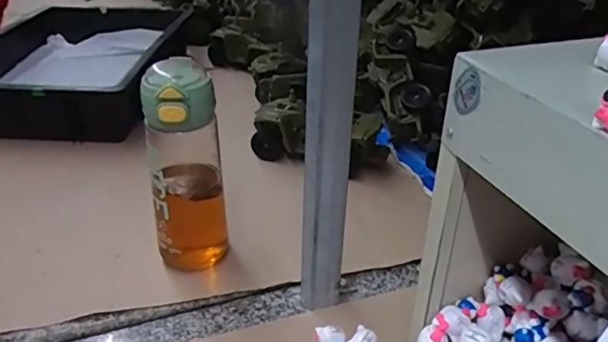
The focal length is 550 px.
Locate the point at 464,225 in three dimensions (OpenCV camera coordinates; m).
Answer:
(0.117, 0.040, 0.399)

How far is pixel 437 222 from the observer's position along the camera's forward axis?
396mm

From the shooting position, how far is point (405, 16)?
3.338 feet

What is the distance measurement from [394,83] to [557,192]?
553 millimetres

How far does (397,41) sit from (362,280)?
443 millimetres

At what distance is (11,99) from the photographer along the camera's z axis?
28.99 inches

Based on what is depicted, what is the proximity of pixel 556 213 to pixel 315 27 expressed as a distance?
0.715 ft

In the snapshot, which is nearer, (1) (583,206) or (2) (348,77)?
(1) (583,206)

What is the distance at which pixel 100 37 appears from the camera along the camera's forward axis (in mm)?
1195

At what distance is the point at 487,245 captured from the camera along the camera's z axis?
0.41 meters

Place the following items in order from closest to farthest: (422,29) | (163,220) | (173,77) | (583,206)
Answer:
(583,206), (173,77), (163,220), (422,29)

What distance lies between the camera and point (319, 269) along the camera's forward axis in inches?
20.51

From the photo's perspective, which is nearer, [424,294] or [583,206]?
[583,206]

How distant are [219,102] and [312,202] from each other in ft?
2.24

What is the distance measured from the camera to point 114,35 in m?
1.15

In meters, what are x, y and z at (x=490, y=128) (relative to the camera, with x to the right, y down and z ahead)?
(0.110, -0.025, 0.322)

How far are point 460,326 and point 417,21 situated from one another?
674mm

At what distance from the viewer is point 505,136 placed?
1.025 feet

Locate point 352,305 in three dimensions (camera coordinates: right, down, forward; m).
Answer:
(0.049, 0.135, 0.549)

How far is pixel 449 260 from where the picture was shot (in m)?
0.41

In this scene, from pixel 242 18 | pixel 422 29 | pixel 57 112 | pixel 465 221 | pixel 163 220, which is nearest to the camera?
pixel 465 221

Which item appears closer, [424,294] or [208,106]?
[424,294]

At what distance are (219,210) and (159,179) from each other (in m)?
0.07
